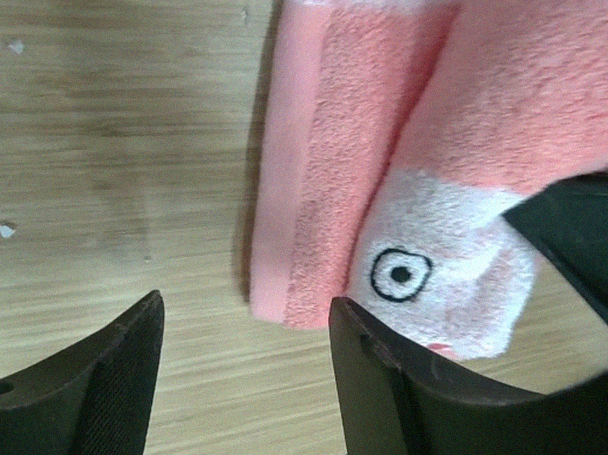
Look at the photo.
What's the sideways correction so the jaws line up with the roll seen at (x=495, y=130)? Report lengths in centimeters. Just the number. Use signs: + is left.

-6.4

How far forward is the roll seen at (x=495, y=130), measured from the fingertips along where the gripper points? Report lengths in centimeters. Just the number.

1.7

